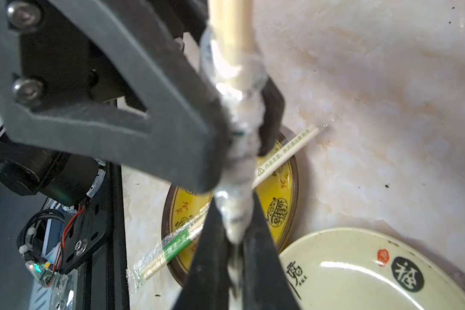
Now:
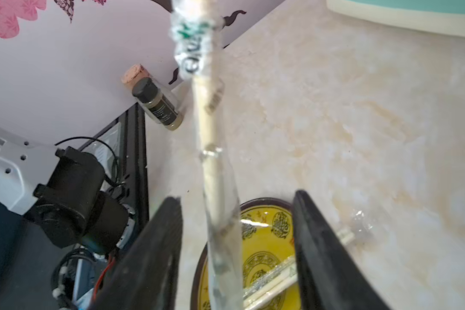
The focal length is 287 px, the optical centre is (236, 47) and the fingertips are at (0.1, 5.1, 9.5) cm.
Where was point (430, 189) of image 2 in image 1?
[388, 84]
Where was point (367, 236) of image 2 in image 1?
[332, 133]
